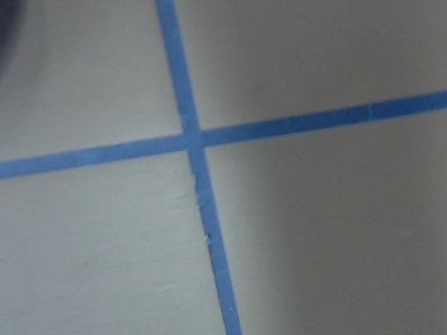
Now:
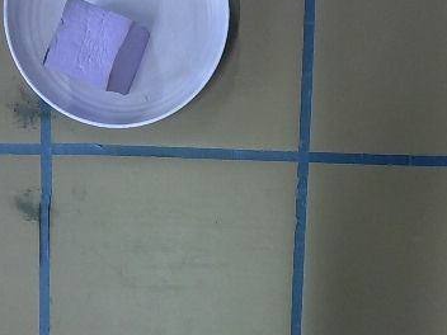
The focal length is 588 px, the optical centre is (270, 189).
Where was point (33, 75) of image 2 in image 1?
out of view
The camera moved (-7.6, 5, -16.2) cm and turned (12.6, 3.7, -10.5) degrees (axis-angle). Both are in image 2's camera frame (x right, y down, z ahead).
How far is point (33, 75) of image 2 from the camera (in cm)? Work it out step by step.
In image 1: out of view, so can't triangulate
Estimated depth ≈ 52.4 cm
